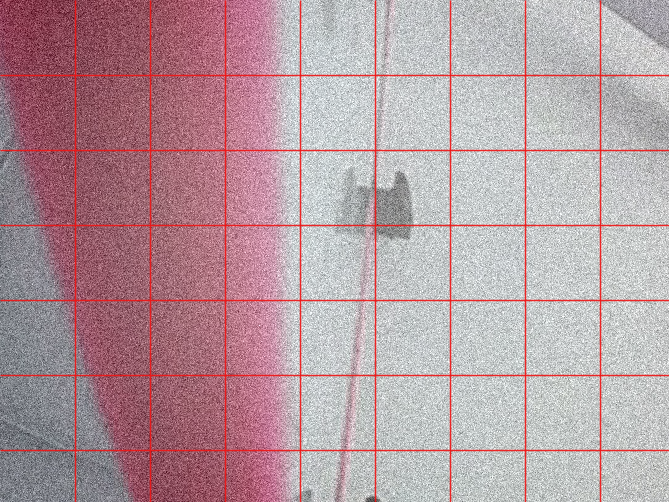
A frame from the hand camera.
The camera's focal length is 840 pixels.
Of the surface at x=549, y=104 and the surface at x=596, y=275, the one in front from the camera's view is the surface at x=596, y=275.
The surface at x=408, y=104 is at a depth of 451 mm.
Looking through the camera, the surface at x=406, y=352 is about 340 mm away.
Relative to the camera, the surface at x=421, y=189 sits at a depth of 409 mm.
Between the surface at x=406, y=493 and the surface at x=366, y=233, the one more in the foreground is the surface at x=406, y=493.
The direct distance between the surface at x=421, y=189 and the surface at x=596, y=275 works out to 107 mm.
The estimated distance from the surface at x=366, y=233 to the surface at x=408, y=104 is 111 mm.
